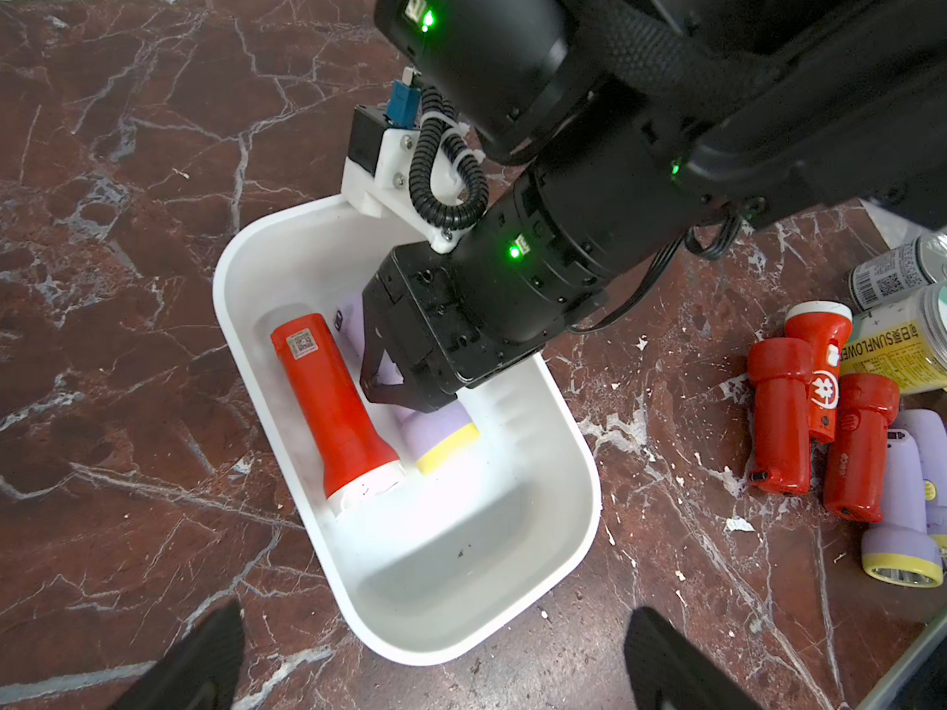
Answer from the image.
**Question:** How far is the stubby red flashlight at (779, 364) from my fingertips? I need it in inches. Digits only.
**Answer:** 16.3

**Question:** How much lateral travel brings the tool tip in line with the shallow white plastic tray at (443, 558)? I need it in inches. Digits only. Count right as positive.
**Answer:** +0.3

**Question:** Please tell me the depth of the shallow white plastic tray as seen from the camera. I need it in inches. Digits only.
**Answer:** 11.5

